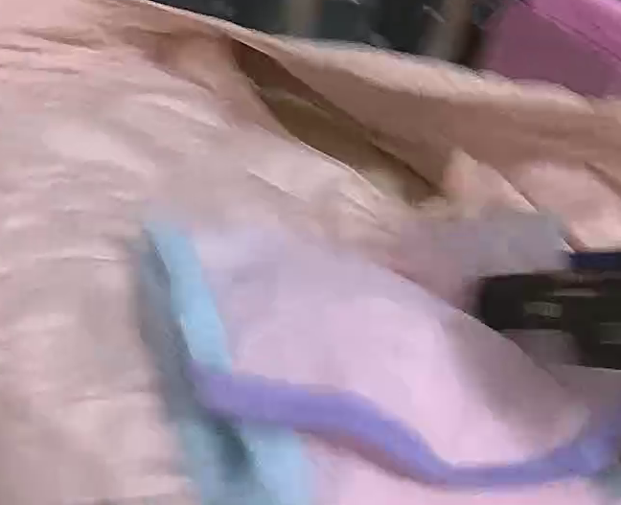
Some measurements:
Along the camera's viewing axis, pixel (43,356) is 0.21 m out.
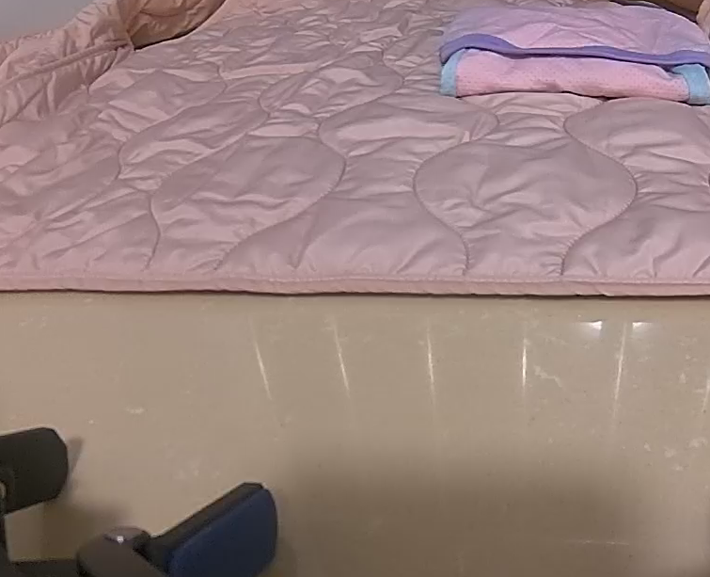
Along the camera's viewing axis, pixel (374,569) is 0.15 m out.
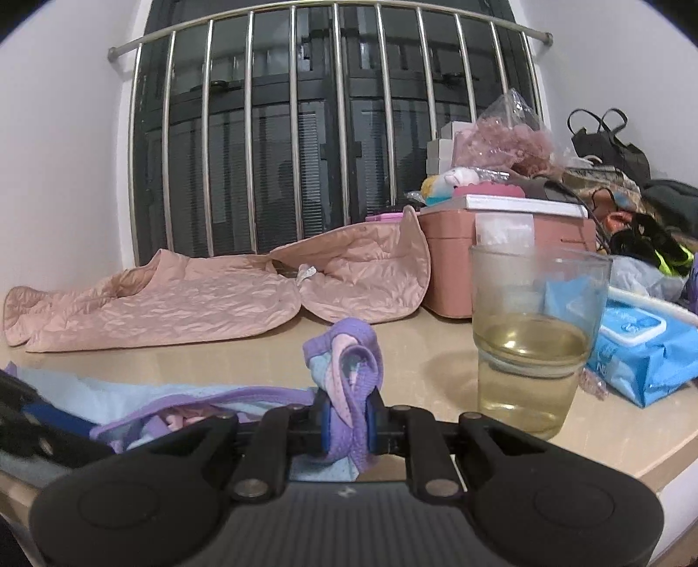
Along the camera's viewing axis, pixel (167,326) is 0.40 m out.
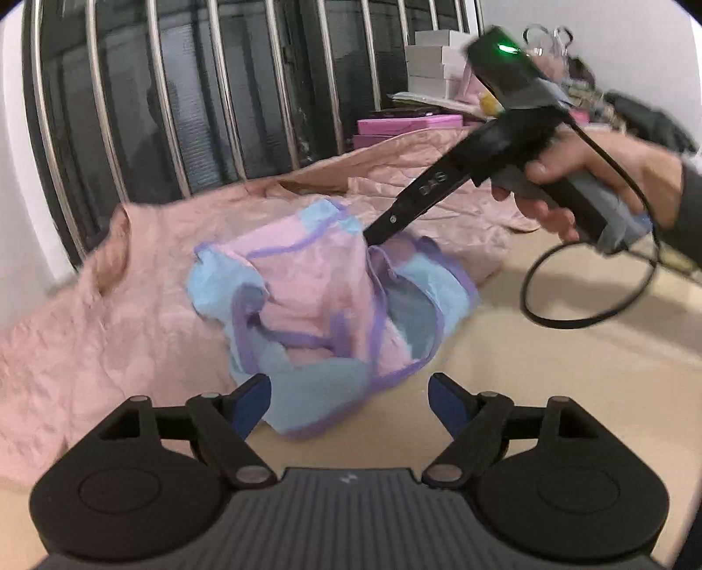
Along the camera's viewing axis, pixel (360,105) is 0.77 m out.
